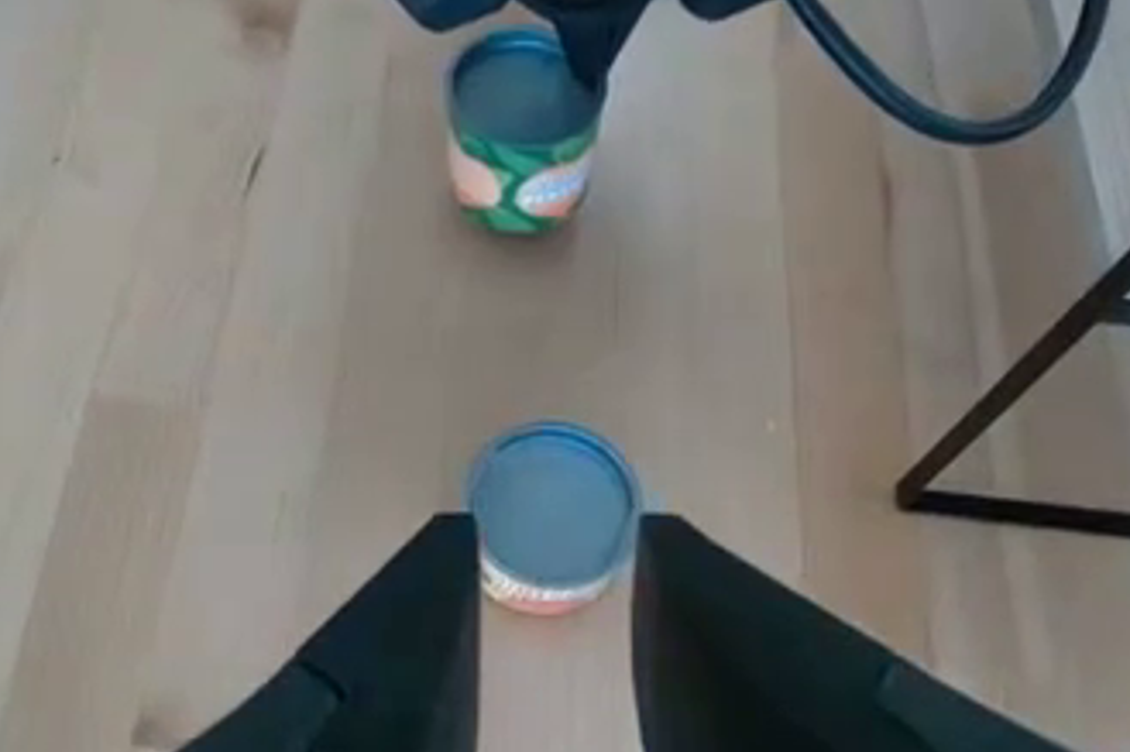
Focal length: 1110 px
The distance from the camera to the can @ (520, 101) is 445 mm.
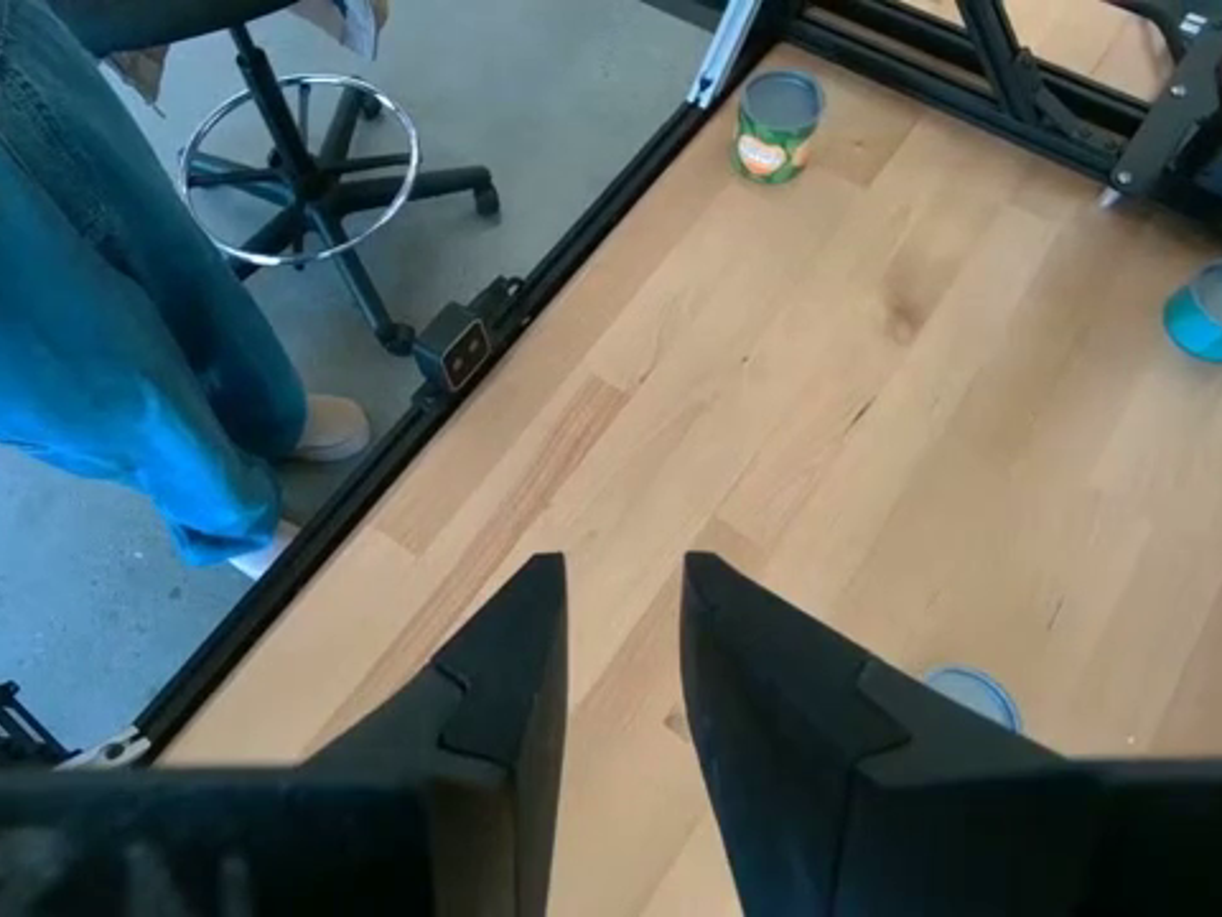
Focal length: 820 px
The distance from the camera to the low yellow-green can is 623 mm.
